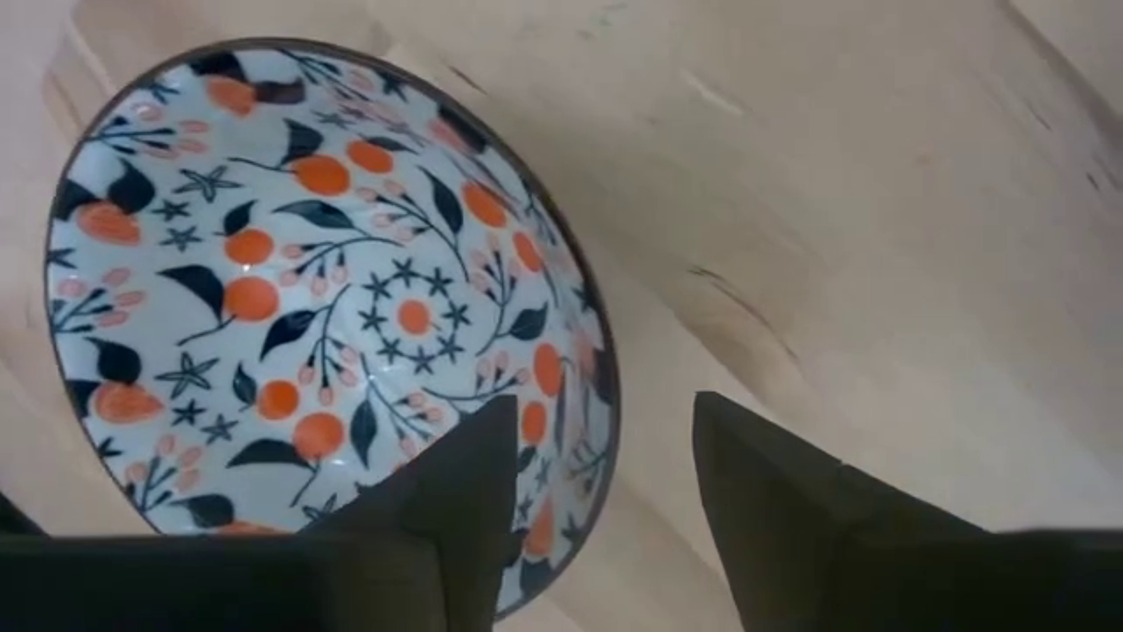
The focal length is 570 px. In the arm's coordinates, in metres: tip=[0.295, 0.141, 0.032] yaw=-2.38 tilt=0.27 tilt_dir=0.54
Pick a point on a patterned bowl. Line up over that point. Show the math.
Patterned bowl: pixel (321, 280)
Spot straight below the gripper: (638, 345)
Gap right in the picture ≈ -0.082 m
Gap up in the picture ≈ 0.015 m
Picture right, in the arm's axes = (cos(yaw), sin(yaw)) = (cos(-2.38), sin(-2.38)) = (-0.724, -0.690)
Picture up, in the arm's axes = (-sin(yaw), cos(yaw)) = (0.690, -0.724)
Move = gap right · picture right + gap up · picture up = -0.082 · (-0.724, -0.690) + 0.015 · (0.690, -0.724) = (0.070, 0.046) m
Target = tip + move = (0.295, 0.141) + (0.070, 0.046) = (0.365, 0.187) m
Length of the move = √(0.070² + 0.046²) = 0.084 m
Lined up before the move (within 0.02 m)? 0.084 ≥ 0.02, so no
